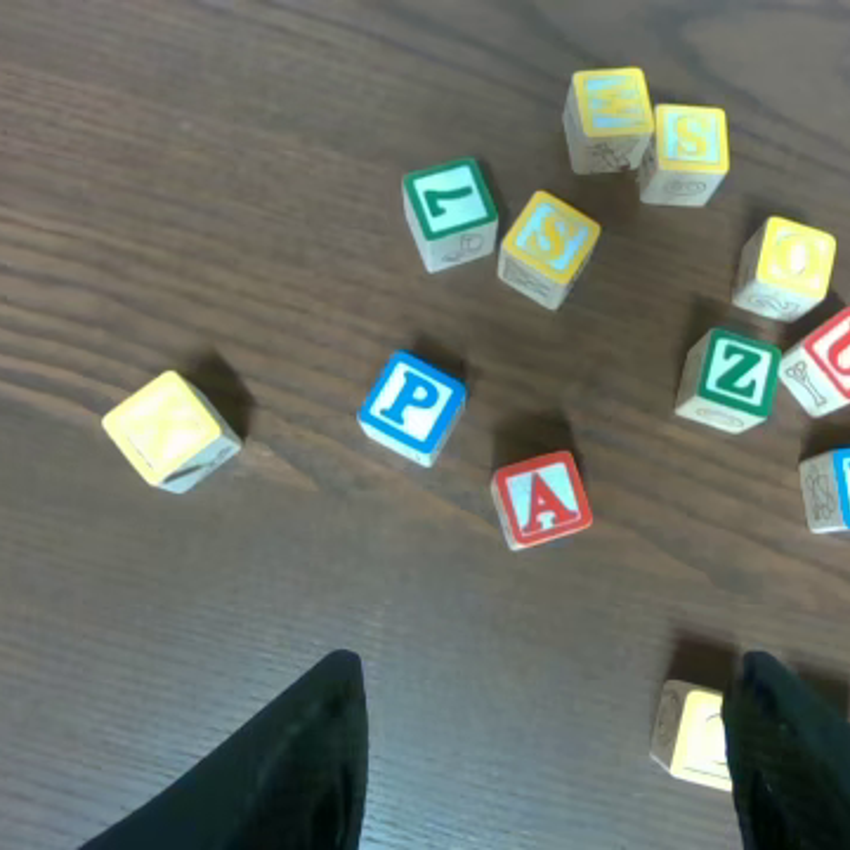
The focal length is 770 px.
Move the end effector until it points at the yellow cube seen at (685, 164) — how far in each direction, sideways and vertical?
A: right by 2.3 inches, up by 1.2 inches B: left by 2.3 inches, down by 1.2 inches C: left by 2.3 inches, up by 1.2 inches D: right by 2.3 inches, down by 1.2 inches
Answer: A
Distance from the end of the fingers to the block seen at (548, 244), please.
A: 8.9 inches B: 3.6 inches C: 14.0 inches D: 5.7 inches
Answer: A
Still short of the yellow cube seen at (685, 164) after the jaws advance 6 inches straight ahead?
A: Yes B: No
Answer: A
